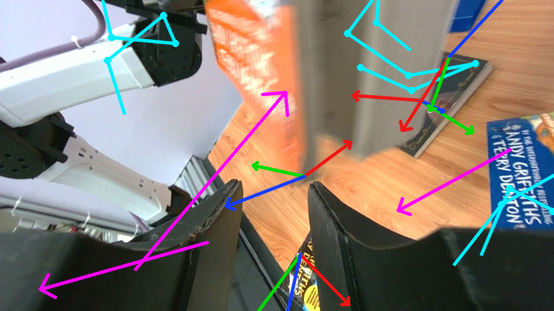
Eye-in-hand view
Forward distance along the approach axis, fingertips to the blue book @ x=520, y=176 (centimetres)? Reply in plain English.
It's 7.3 cm.

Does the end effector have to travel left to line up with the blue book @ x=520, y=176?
No.

